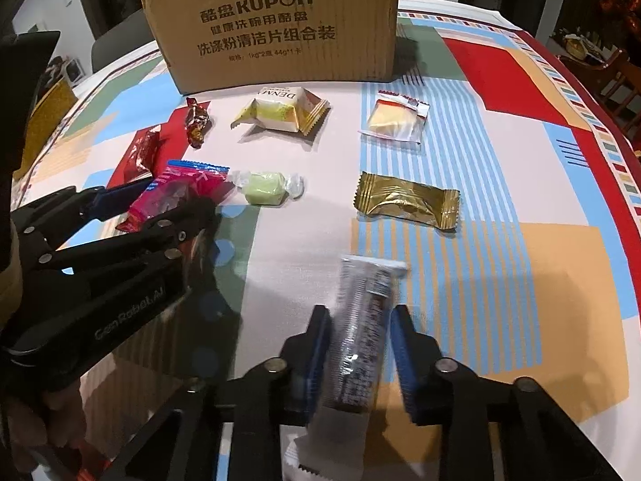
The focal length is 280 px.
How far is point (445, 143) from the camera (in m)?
0.183
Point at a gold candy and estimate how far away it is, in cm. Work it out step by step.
Pixel: (379, 194)
Edges: (356, 191), (458, 211)
Span in pixels = √((458 − 356)² + (211 − 191)²) = 104 px
Actual span ≈ 5.8 cm
Distance = focal length × actual span ÷ span in pixels = 280 × 5.8 ÷ 104 = 15.6 cm
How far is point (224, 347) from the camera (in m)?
0.120
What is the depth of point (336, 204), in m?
0.158
